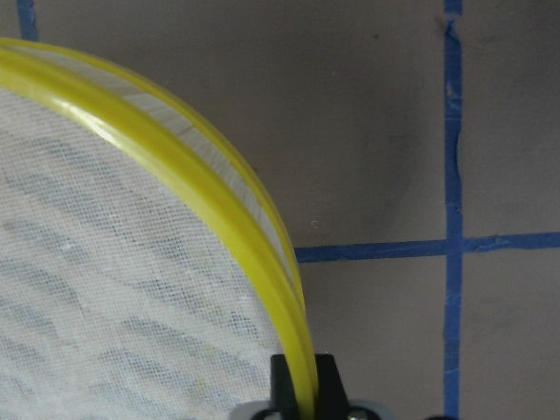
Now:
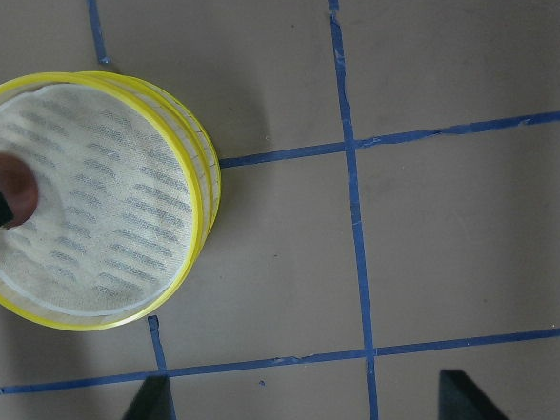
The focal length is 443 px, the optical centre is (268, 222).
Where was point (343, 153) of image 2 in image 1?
[442, 258]
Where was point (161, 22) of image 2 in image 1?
[145, 10]
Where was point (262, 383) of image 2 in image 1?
out of view
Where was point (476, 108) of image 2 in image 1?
out of view
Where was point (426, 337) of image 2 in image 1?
out of view
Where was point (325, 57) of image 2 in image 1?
[428, 95]
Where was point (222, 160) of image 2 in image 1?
hidden
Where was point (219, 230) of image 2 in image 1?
hidden
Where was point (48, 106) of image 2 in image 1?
out of view
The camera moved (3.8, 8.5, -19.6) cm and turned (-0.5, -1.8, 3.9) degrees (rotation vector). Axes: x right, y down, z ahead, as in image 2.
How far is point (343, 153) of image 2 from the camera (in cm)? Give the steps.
Same point in image 1: (442, 258)
Lens distortion: small
Without the rotation = (442, 258) rotated by (0.5, 1.8, -3.9) degrees = (460, 242)
Parallax in x = 460 − 343 = 117 px
Pixels from centre = 460 − 268 = 192 px
Depth = (focal length × move right − pixels from centre × move ahead) ÷ parallax = (443 × 3.8 − 192 × (-19.6)) ÷ 117 = (1683.4 − (-3763.2)) ÷ 117 = 5446.6 ÷ 117 = 46.6 cm
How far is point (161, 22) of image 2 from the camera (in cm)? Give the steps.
Same point in image 1: (145, 10)
Lens distortion: small
Without the rotation = (145, 10) rotated by (0.5, 1.8, -3.9) degrees = (145, 15)
Parallax in x = 145 − 161 = -16 px
Pixels from centre = 145 − 268 = -123 px
Depth = (focal length × move right − pixels from centre × move ahead) ÷ parallax = (443 × 3.8 − (-123) × (-19.6)) ÷ (-16) = (1683.4 − 2410.8) ÷ (-16) = -727.4 ÷ (-16) = 45.5 cm
